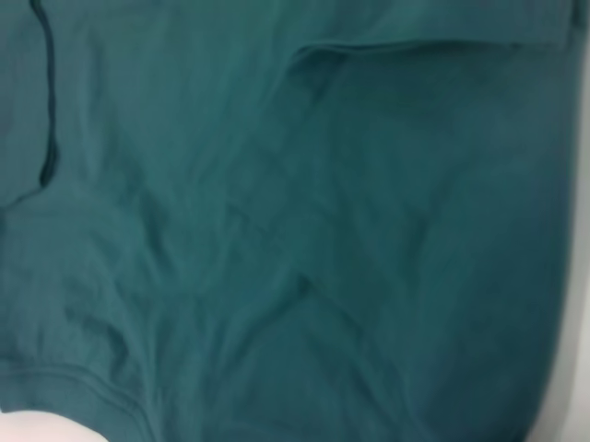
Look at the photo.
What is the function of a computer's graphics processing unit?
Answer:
It performs many calculations in parallel, chiefly to render images and video for display.
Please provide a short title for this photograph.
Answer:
Creased Teal Garment, Close Up
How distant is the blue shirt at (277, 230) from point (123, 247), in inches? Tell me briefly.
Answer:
Just about 4.3 inches.
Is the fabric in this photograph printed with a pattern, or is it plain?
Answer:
The visible fabric is plain, without any printed pattern.
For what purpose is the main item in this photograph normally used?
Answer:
It is normally worn on the body as clothing.
